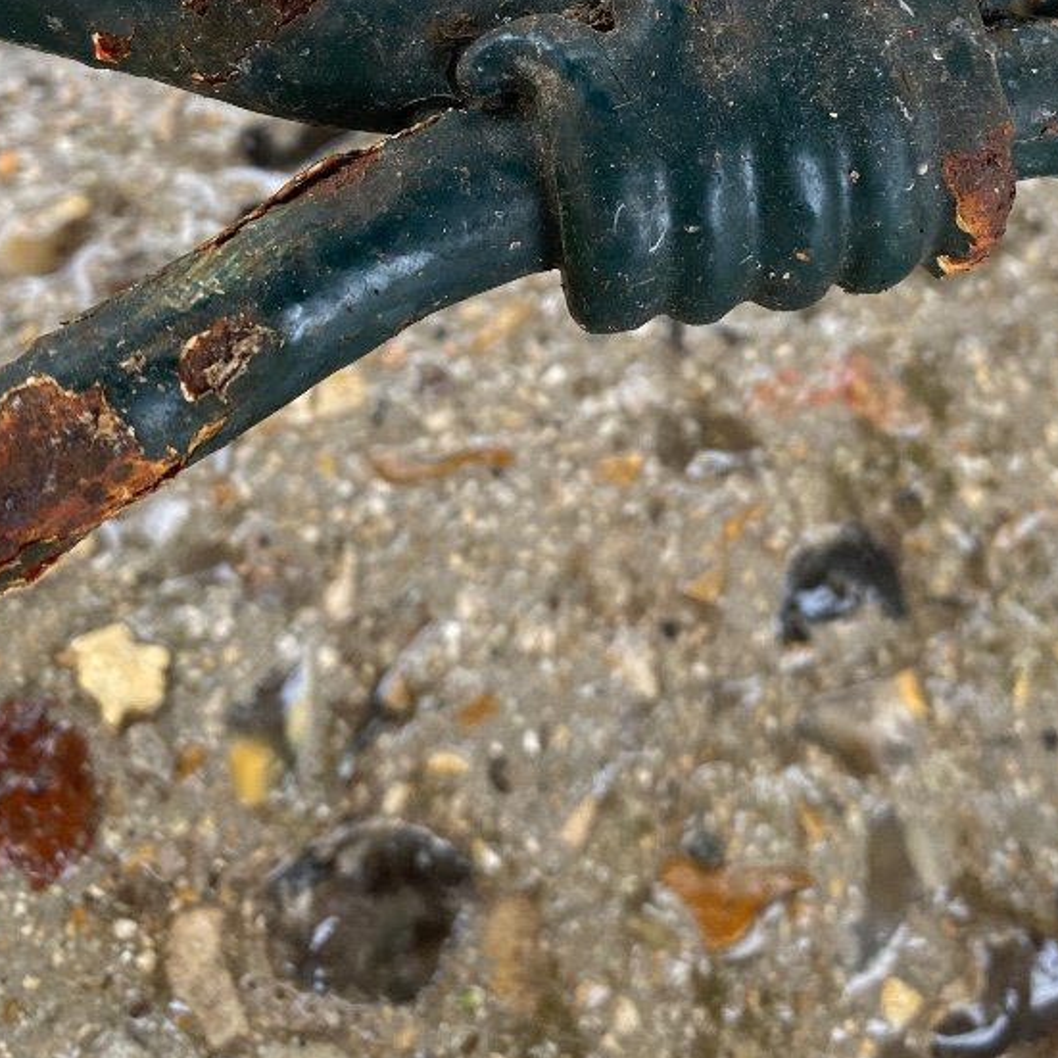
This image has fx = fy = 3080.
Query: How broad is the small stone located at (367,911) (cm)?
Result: 2.3
